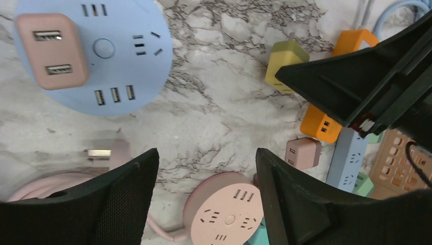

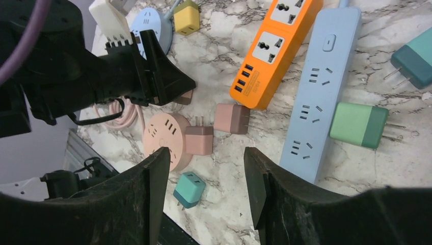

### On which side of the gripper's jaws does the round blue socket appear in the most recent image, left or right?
left

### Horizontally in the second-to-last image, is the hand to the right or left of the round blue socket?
right

